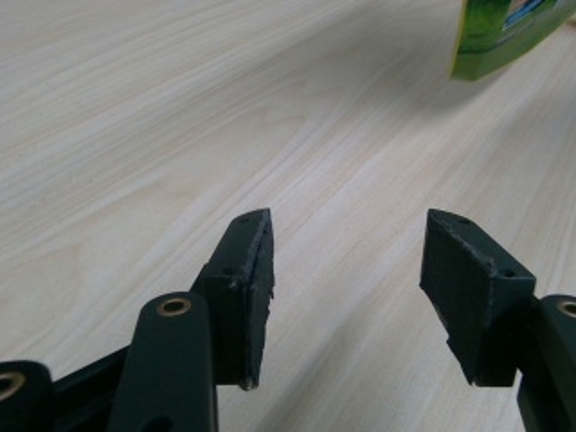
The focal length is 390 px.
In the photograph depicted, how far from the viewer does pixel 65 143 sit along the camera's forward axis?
208 millimetres

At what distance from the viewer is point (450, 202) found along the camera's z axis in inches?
7.74

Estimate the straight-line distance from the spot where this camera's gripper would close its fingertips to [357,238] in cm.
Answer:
7.0

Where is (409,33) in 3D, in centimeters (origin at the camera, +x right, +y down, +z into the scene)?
(9.6, -14.3, 30.0)

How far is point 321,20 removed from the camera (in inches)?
11.89

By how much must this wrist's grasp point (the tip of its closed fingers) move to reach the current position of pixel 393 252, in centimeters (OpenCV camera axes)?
(3.1, 0.9, 6.4)

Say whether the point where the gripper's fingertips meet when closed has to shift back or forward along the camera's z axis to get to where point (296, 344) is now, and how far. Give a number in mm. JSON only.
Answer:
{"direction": "forward", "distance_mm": 37}

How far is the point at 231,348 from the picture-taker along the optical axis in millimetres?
76

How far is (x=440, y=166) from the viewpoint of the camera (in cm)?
21.2

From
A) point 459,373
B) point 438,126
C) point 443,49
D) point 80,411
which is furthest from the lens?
point 443,49

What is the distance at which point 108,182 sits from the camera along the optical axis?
0.635ft

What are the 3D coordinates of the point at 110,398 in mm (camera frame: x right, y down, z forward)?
(-28, 29, 64)

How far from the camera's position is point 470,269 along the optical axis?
7.7 cm

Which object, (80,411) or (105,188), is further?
(105,188)

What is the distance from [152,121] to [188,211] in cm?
6.8

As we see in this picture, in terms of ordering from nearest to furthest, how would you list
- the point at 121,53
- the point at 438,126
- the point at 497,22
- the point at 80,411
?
the point at 80,411 < the point at 497,22 < the point at 438,126 < the point at 121,53

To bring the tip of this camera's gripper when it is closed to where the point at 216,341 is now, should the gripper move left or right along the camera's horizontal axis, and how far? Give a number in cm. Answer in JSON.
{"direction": "left", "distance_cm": 3.1}

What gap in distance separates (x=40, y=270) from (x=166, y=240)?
0.162 feet

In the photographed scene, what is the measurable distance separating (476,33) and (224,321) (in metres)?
0.191

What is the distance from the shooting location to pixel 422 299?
0.163 meters

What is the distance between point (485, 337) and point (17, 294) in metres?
0.166

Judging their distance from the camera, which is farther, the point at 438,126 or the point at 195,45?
the point at 195,45

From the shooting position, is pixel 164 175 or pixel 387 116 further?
pixel 387 116

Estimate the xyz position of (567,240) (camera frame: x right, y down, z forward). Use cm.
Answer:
(14.0, 1.2, 18.5)

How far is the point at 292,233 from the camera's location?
181mm

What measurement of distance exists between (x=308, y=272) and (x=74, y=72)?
191 millimetres

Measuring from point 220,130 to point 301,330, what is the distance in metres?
0.121
